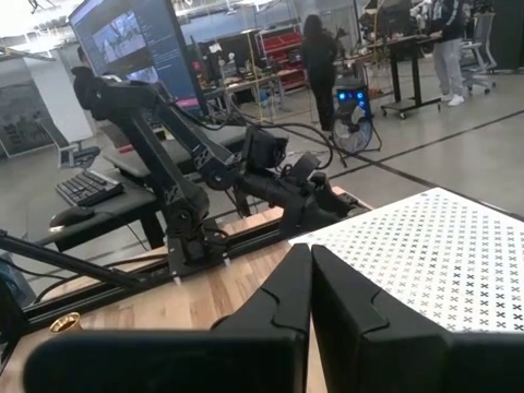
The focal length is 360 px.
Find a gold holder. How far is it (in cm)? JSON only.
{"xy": [71, 320], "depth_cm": 40.8}
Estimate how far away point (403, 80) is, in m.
5.012
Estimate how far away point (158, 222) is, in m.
1.136
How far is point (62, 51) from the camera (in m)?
4.696
